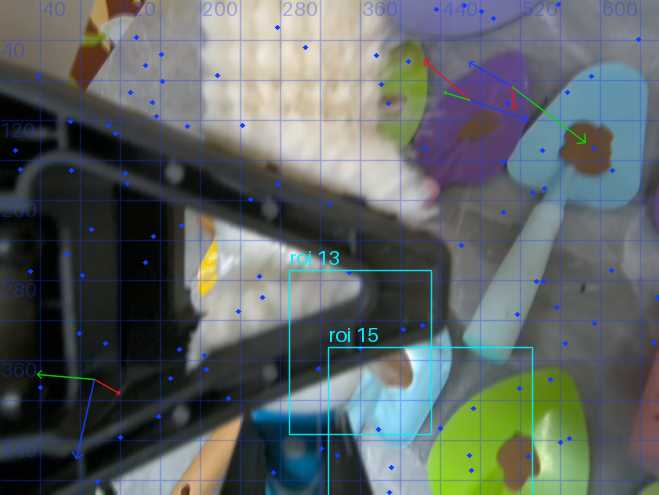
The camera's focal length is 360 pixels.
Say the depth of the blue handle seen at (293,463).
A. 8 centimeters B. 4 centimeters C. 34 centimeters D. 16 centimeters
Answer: A
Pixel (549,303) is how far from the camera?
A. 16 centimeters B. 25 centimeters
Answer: B
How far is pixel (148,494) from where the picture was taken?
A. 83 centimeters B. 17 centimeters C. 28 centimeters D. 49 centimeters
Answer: C
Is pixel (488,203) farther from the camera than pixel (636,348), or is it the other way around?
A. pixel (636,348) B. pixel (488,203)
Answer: B
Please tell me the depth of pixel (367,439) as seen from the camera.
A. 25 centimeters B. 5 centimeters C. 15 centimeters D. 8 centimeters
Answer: A
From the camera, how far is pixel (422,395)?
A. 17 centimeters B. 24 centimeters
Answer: B
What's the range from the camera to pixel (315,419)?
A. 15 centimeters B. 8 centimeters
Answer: B
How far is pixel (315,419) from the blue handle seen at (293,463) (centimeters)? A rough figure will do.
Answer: 1 centimeter
